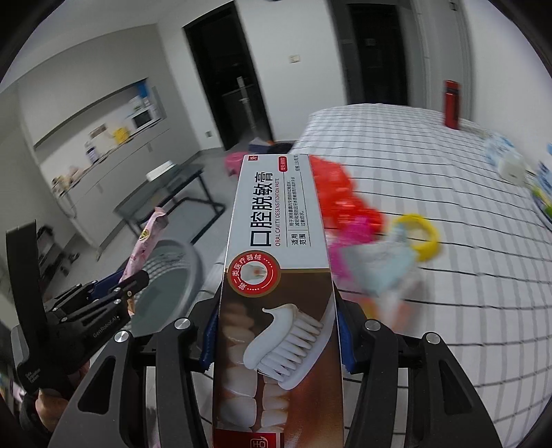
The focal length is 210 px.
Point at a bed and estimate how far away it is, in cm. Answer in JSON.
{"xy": [449, 262], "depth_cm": 20.4}
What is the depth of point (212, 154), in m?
2.867
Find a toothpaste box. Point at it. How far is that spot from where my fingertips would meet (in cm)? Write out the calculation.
Where the fingertips would meet: pixel (279, 293), depth ~ 12.9 cm
Toothpaste box: pixel (276, 276), depth ~ 9.7 cm
Forward = object depth - fingertip depth = 9.7 - 12.9 = -3.2 cm
Right of the fingertips ~ -0.2 cm
Down from the fingertips ~ -1.8 cm
Straight-line distance = sqrt(forward**2 + right**2 + down**2) = sqrt((-3.2)**2 + (-0.2)**2 + (-1.8)**2) = 3.7 cm
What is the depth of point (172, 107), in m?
2.289
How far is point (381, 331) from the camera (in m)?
0.069
